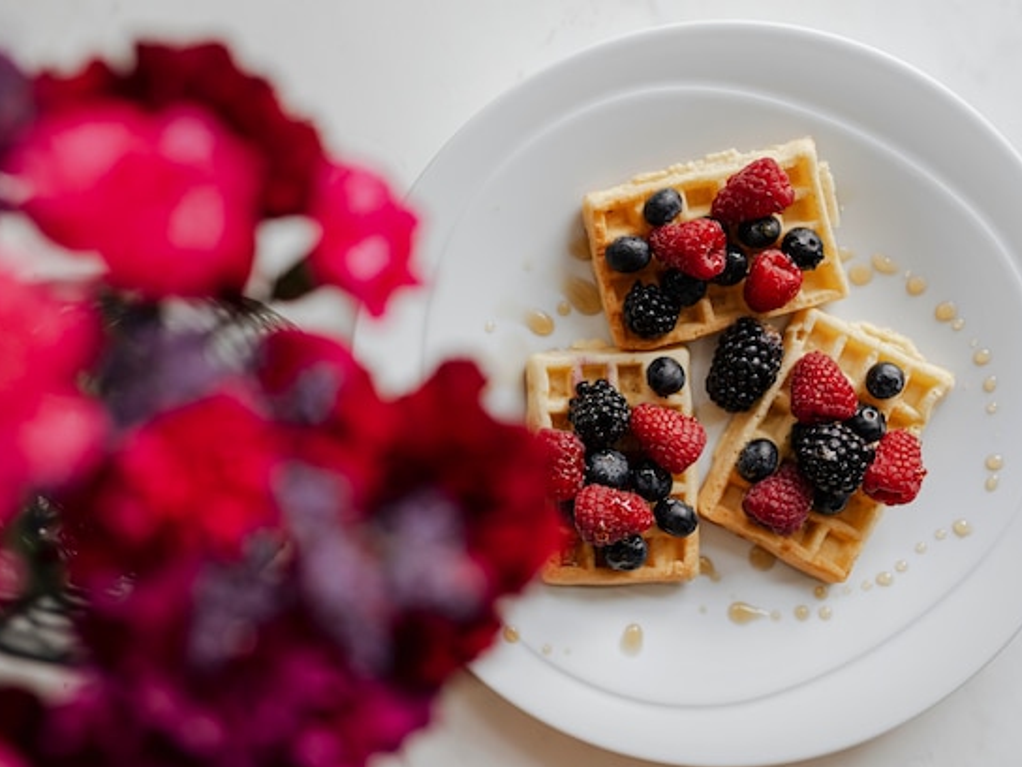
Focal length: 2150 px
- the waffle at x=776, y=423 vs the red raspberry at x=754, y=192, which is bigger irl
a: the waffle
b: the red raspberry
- a
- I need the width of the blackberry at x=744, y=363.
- 21 millimeters
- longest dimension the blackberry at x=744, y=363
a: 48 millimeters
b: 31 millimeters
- b
